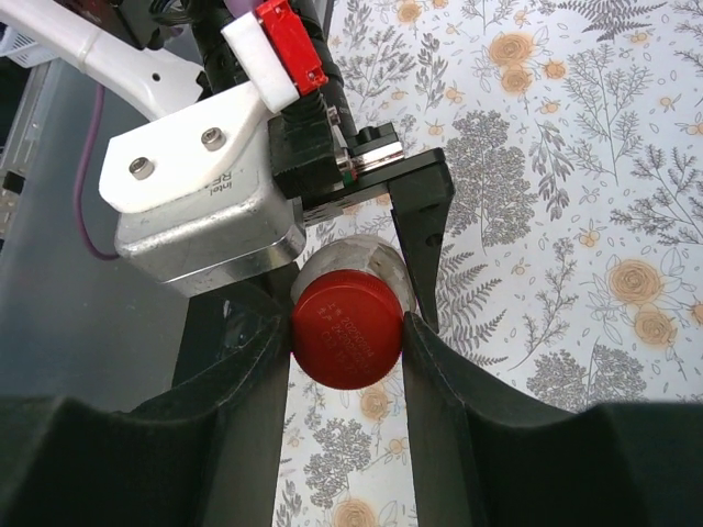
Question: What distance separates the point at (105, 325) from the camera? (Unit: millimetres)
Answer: Approx. 552 mm.

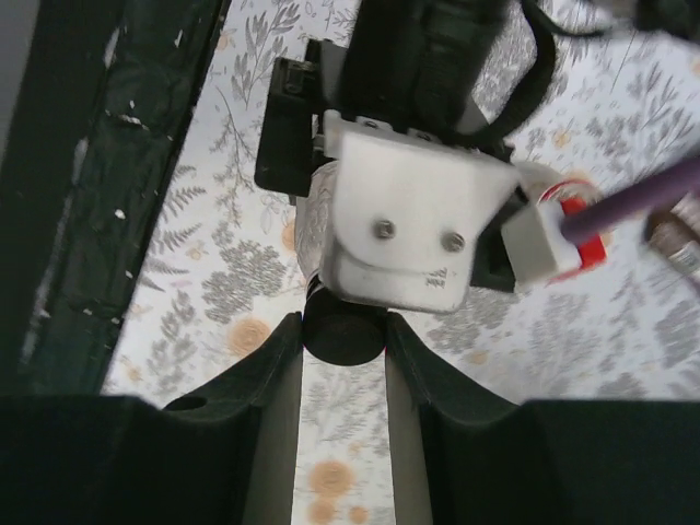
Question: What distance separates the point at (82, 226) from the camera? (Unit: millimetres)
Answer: Approx. 360 mm.

